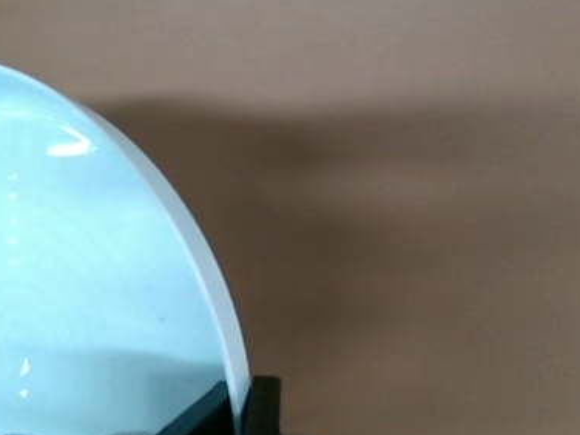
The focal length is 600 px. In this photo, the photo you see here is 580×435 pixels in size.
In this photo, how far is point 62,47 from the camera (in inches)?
11.55

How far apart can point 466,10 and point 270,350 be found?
202mm

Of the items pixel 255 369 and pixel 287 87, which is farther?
pixel 255 369

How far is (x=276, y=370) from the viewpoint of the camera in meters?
0.334

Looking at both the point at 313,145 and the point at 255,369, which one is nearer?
the point at 313,145

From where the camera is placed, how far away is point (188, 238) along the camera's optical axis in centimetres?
15.2

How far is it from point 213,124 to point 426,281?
137 mm

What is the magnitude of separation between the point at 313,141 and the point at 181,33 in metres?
0.084

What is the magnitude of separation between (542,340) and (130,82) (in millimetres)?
254

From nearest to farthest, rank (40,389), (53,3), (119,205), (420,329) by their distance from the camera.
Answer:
1. (119,205)
2. (40,389)
3. (53,3)
4. (420,329)

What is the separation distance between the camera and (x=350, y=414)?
33.9cm

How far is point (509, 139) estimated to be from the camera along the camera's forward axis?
0.294 metres

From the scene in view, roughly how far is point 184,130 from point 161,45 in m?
0.043

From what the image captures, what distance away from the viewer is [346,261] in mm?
315

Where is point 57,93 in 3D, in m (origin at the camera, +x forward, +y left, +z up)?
(0.157, 0.062, 0.033)

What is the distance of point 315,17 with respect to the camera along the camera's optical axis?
28.3 centimetres

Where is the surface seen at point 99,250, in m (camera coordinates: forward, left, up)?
(0.185, 0.059, -0.010)

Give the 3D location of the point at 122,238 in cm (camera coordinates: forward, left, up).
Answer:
(18.1, 5.1, -0.6)

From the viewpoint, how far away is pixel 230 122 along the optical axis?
0.981 feet

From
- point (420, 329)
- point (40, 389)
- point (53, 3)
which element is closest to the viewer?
point (40, 389)

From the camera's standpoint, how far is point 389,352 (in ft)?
1.074

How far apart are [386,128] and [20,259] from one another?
179 mm

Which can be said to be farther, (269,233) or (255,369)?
(255,369)
